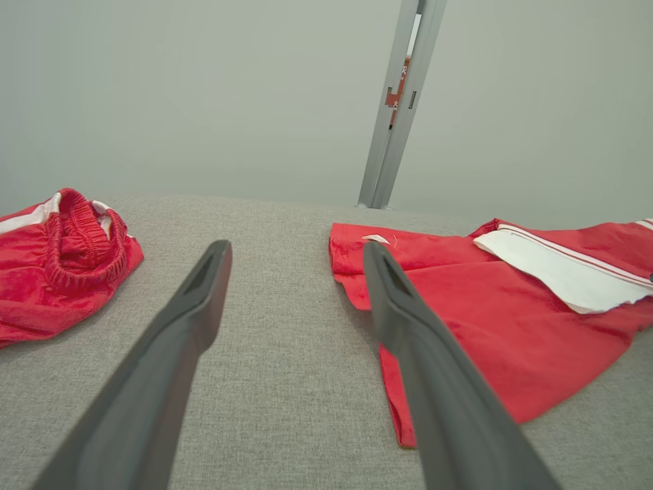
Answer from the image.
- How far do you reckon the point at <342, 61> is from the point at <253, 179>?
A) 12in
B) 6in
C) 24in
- A)
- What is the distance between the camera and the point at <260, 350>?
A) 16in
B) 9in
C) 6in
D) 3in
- B)
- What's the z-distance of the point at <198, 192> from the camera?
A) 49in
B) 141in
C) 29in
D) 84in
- C)
